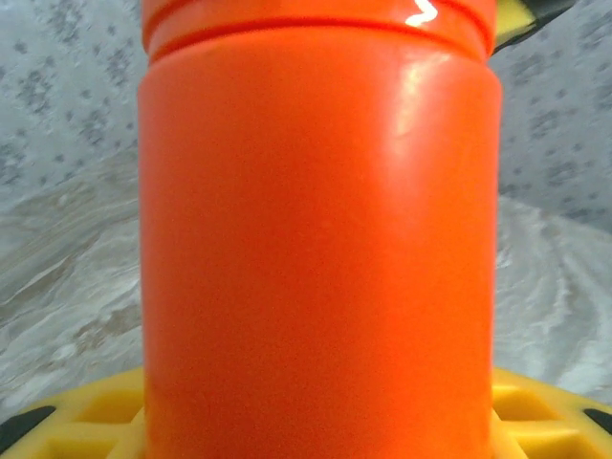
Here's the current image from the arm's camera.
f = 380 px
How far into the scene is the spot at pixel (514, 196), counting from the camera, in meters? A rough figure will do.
0.64 meters

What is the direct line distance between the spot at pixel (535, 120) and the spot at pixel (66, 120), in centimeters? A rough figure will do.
65 centimeters

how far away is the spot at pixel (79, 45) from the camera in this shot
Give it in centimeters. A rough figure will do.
44 centimeters

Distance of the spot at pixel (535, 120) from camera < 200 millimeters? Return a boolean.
false

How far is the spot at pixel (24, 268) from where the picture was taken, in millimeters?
352 millimeters

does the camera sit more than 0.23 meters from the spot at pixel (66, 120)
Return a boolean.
true

